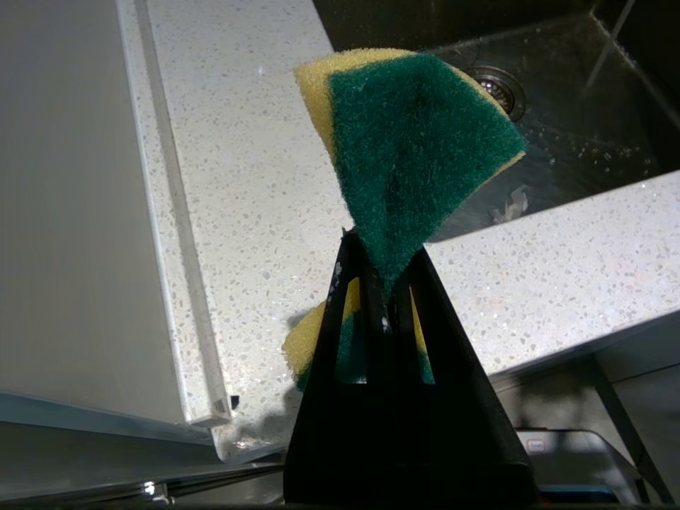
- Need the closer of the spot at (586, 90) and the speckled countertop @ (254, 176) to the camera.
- The speckled countertop @ (254, 176).
